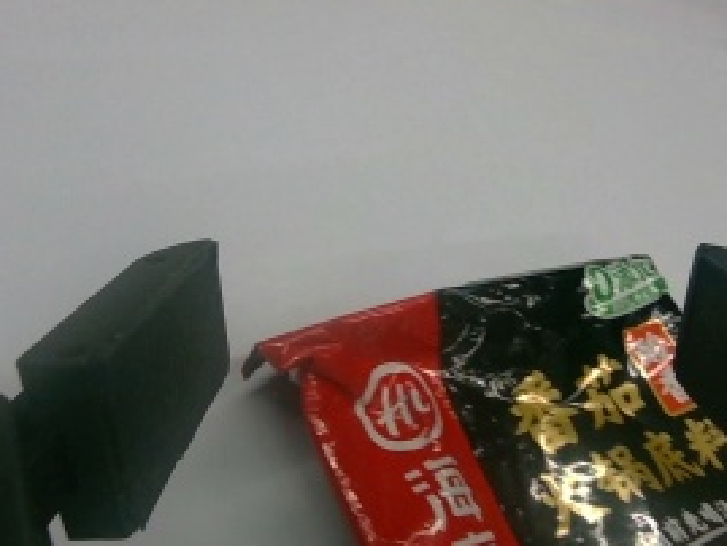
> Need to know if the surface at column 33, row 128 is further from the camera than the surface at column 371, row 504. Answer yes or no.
Yes
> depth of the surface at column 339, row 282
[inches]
About 8.1 inches from the camera.
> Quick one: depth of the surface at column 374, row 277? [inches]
Around 8.3 inches.
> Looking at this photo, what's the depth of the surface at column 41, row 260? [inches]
It's 7.3 inches away.
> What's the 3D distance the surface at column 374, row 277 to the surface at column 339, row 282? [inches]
I'd say 0.5 inches.
